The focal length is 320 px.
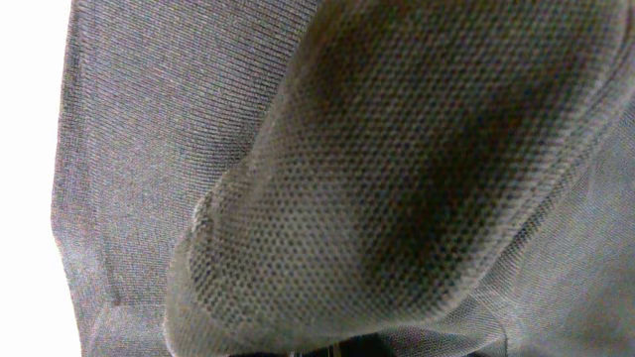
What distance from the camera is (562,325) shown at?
142 millimetres

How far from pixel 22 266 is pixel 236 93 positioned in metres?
0.110

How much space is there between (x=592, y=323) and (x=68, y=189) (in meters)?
0.217

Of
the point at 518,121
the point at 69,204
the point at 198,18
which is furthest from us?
the point at 69,204

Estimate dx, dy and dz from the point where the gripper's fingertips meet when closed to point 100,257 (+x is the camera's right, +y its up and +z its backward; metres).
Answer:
(-0.078, 0.005, -0.021)

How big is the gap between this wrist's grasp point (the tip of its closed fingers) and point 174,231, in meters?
0.052

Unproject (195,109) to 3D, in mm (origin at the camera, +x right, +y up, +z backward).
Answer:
(-35, 20, -91)

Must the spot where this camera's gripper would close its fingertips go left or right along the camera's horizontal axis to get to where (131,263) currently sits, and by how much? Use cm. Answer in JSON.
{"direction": "left", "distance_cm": 6.7}

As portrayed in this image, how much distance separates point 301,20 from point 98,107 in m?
0.063

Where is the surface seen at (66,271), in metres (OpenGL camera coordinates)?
(-0.097, -0.035, -0.122)

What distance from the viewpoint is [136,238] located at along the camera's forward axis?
0.111 m

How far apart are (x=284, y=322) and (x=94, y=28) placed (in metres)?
0.086

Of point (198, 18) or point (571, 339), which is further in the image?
point (571, 339)

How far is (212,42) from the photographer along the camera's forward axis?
3.31 inches

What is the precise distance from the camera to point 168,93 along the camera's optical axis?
0.090m

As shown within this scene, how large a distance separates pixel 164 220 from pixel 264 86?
57 millimetres

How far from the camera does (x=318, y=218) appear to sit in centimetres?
4.9

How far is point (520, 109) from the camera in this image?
4.2 cm

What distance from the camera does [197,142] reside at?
9.4 cm

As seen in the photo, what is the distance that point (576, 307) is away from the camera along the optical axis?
0.139 m

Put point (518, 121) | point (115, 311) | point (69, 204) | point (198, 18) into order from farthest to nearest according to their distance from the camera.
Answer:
point (115, 311)
point (69, 204)
point (198, 18)
point (518, 121)

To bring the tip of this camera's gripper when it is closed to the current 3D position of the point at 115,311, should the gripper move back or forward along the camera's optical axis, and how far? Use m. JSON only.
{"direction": "forward", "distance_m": 0.034}

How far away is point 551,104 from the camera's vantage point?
0.041 meters

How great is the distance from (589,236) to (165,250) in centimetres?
15.9

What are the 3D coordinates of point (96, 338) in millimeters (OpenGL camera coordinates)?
(-95, -69, -137)

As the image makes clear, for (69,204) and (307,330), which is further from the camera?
(69,204)
